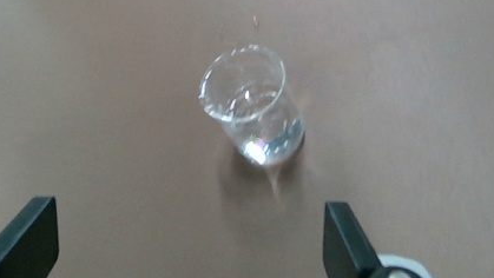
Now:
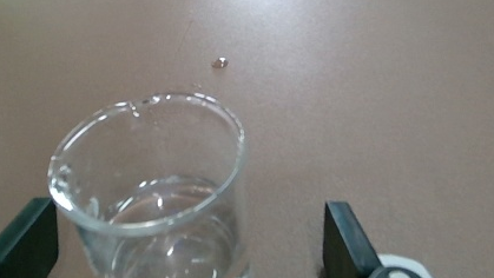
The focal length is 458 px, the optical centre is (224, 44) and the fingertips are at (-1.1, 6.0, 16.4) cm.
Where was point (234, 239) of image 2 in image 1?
[290, 105]
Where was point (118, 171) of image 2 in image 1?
[225, 88]
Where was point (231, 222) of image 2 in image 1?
[287, 100]
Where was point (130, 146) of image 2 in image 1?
[227, 75]
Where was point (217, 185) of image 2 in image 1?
[276, 89]
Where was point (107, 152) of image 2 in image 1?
[219, 81]
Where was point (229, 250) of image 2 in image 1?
[288, 110]
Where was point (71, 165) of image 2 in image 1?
[205, 93]
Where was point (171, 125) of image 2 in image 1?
[245, 62]
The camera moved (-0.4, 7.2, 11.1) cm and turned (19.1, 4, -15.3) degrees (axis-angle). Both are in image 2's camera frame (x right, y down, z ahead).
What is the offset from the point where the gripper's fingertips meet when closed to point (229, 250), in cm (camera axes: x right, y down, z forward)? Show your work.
Same point in image 1: (288, 110)
Lens distortion: small
Without the rotation = (288, 110) rotated by (-19.1, -4, 15.3) degrees = (218, 290)
Shift in y = 290 - 250 = 40 px
Pixels from centre = 290 - 44 = 246 px
Depth = (focal length · move down - pixels from centre · move ahead) / shift = (458 · 7.2 - 246 · 11.1) / 40 = (3297.6 - 2730.6) / 40 = 567 / 40 = 14.2 cm
Right of the camera = (x - centre x) · depth / focal length = (229 - 224) · 14.2 / 458 = 0.2 cm
Down from the camera = (y - centre y) · depth / focal length = (250 - 44) · 14.2 / 458 = 6.4 cm
Offset = (right, down, depth) - fingertips = (0.2, 6.4, 14.2) - (-1.1, 6.0, 16.4) = (1.3, 0.4, -2.2) cm
Between the fingers? yes
